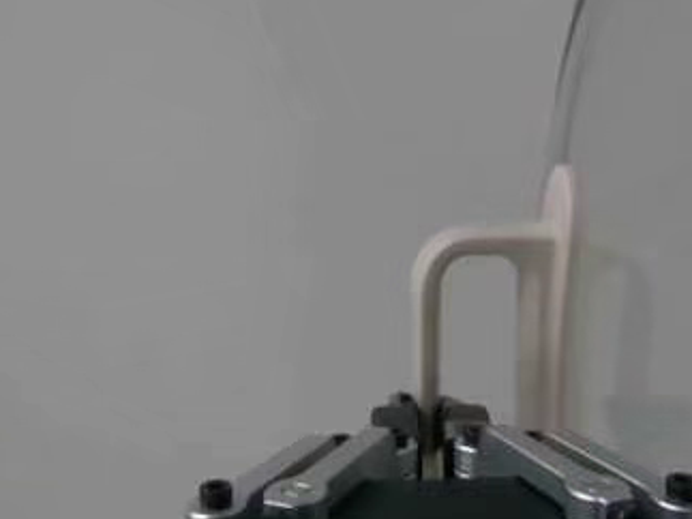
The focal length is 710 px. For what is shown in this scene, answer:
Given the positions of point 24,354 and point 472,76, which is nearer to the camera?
point 472,76

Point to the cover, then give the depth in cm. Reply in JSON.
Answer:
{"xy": [673, 170], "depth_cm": 49.3}

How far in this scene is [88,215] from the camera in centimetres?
56.3

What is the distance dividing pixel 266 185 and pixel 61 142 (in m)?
0.16

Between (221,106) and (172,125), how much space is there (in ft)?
0.13

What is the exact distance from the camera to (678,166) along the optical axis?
1.615 feet

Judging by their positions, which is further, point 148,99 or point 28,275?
point 28,275

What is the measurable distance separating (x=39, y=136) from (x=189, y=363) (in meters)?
0.21

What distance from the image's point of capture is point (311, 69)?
522mm

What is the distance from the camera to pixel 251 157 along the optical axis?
54.0 centimetres

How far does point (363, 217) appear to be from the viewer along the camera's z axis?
1.772 ft

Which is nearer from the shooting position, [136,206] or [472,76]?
[472,76]

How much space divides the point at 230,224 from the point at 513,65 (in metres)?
0.24

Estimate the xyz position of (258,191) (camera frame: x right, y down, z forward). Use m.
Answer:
(-0.066, -0.052, 0.545)

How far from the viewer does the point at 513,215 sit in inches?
20.79

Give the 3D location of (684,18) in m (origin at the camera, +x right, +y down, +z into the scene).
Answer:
(0.241, -0.171, 0.481)

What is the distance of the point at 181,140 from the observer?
21.35 inches

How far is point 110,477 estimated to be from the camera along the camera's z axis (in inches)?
24.04
